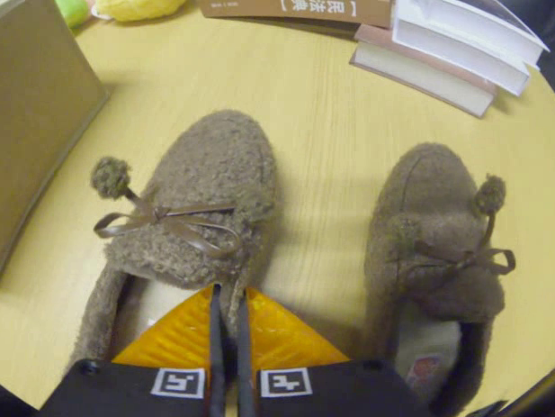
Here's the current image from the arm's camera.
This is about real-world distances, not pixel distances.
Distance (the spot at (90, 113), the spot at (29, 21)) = 145 millimeters
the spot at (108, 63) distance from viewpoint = 302 millimeters
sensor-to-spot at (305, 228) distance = 221 millimeters
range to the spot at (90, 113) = 255 millimeters
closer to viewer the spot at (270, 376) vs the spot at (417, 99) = the spot at (270, 376)
